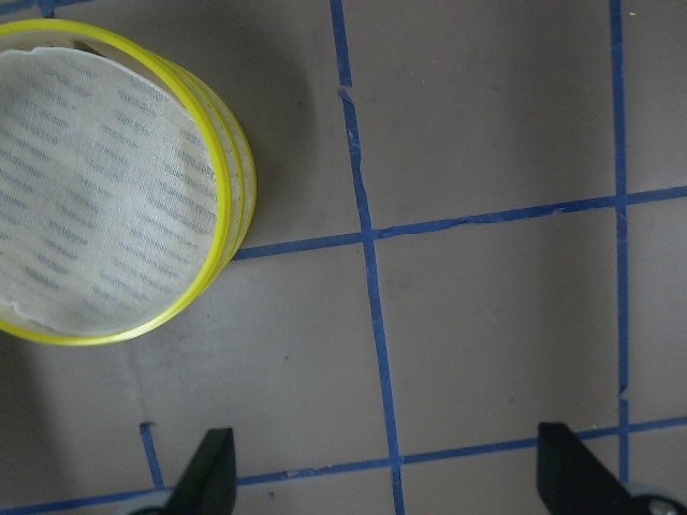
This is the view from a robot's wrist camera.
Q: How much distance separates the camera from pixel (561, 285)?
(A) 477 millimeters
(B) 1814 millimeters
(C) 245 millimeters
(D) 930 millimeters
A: A
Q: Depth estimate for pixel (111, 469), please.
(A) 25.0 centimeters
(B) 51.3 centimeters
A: B
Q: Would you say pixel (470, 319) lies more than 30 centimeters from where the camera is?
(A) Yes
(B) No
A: A
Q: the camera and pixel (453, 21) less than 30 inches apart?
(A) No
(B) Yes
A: B
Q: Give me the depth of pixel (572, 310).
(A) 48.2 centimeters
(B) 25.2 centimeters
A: A
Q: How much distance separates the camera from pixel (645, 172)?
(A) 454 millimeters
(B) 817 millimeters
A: A
